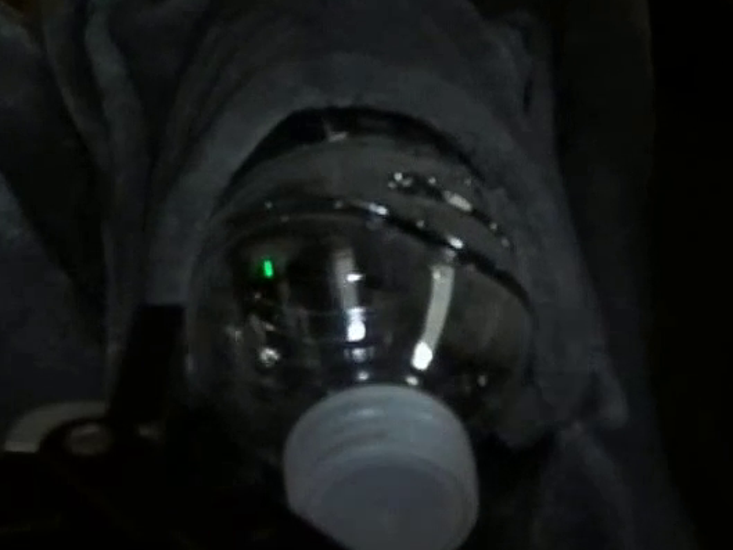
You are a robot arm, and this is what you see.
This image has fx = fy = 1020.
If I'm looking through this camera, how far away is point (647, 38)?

307 mm

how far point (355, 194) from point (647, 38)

168 mm

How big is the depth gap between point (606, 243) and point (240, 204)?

73 mm

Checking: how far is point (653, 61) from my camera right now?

304 mm

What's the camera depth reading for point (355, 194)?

172 mm

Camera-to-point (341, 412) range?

146 mm

